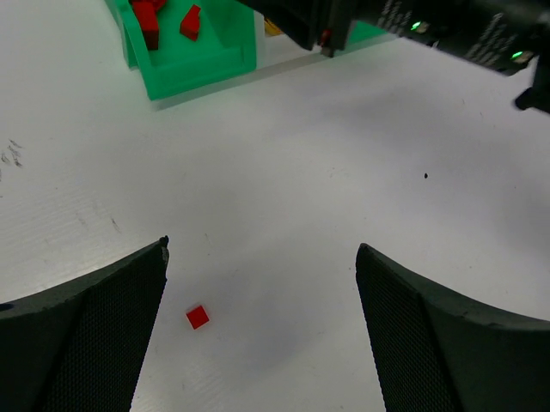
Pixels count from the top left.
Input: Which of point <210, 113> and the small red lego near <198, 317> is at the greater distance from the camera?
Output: That's point <210, 113>.
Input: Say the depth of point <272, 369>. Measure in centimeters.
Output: It's 32.9 cm away.
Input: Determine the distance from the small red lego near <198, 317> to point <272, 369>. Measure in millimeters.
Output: Looks like 92 mm.
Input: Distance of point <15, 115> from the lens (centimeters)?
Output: Point <15, 115> sits about 30.2 cm away.
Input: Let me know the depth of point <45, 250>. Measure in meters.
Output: It's 0.288 m away.
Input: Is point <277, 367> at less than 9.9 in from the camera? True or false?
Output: False
